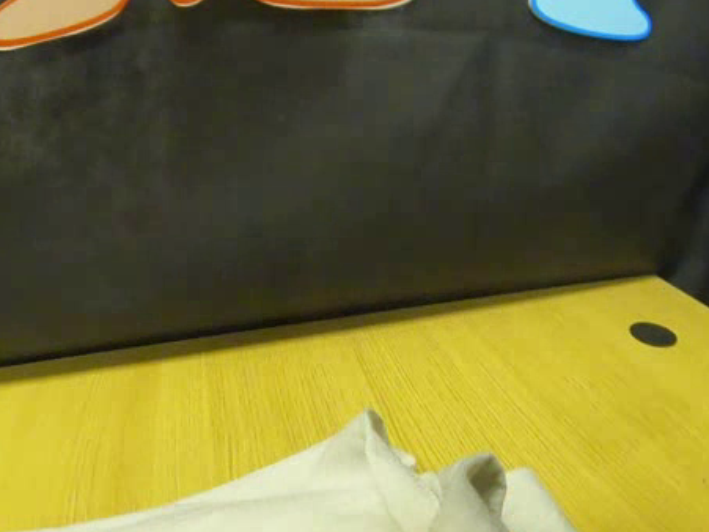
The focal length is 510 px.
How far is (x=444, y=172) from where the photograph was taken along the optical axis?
0.45 metres

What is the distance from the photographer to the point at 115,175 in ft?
1.21

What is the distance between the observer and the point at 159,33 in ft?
1.06

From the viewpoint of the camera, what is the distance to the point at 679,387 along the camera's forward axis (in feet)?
1.20

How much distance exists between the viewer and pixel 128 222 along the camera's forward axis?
15.34 inches

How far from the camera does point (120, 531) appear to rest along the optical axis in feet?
0.79

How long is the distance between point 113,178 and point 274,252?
161 millimetres

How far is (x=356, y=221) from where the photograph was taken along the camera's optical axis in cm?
44.9

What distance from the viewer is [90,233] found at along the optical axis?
38.3 cm

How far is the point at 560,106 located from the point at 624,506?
1.365ft

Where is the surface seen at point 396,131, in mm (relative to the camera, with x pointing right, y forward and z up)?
(31, 424, 133)

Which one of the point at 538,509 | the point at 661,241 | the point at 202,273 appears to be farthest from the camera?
the point at 661,241

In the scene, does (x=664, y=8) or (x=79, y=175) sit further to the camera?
(x=664, y=8)

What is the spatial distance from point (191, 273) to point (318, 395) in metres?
0.17

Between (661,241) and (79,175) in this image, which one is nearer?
(79,175)

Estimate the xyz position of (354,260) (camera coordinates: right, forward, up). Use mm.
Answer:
(0, 464, 6)

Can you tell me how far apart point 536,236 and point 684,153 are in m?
0.25

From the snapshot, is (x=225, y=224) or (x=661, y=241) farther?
(x=661, y=241)

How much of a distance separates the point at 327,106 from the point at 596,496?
385 millimetres

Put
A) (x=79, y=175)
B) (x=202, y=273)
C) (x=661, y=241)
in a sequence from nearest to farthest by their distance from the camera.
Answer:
(x=79, y=175) → (x=202, y=273) → (x=661, y=241)

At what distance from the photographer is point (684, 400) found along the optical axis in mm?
345

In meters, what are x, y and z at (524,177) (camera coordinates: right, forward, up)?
(0.163, 0.475, 0.104)

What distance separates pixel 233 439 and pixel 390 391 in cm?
13.1
